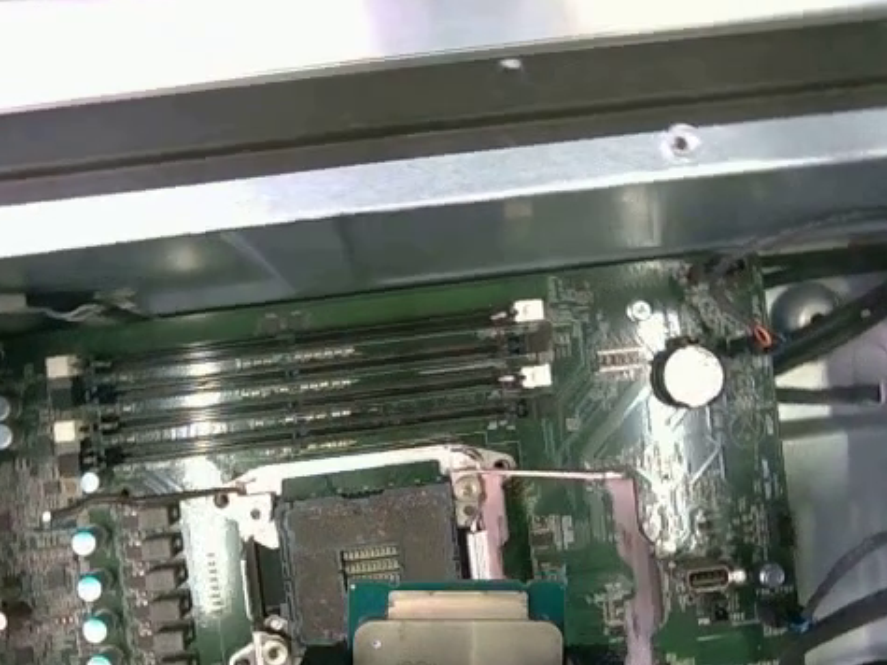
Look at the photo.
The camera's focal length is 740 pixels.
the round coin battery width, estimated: 1.0 in
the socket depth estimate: 9.7 in
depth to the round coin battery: 9.7 in
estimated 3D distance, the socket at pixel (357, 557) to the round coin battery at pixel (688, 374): 5.0 in
